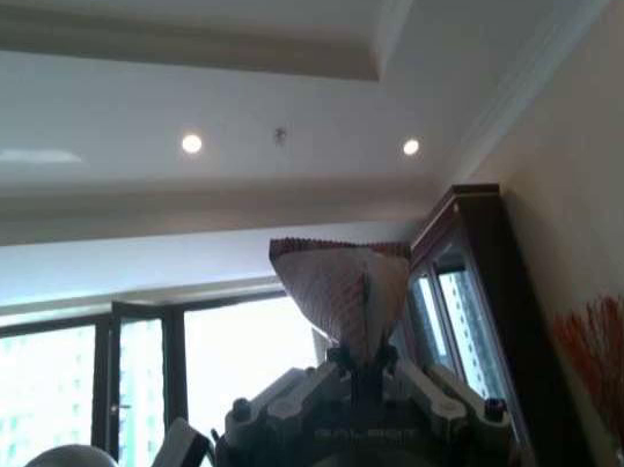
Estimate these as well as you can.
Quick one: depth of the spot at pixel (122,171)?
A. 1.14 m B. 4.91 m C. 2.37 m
C

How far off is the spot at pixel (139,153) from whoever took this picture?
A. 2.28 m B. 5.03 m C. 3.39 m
A

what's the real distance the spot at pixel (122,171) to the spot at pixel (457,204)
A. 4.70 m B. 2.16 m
B

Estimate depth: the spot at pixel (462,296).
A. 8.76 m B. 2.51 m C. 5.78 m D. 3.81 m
B

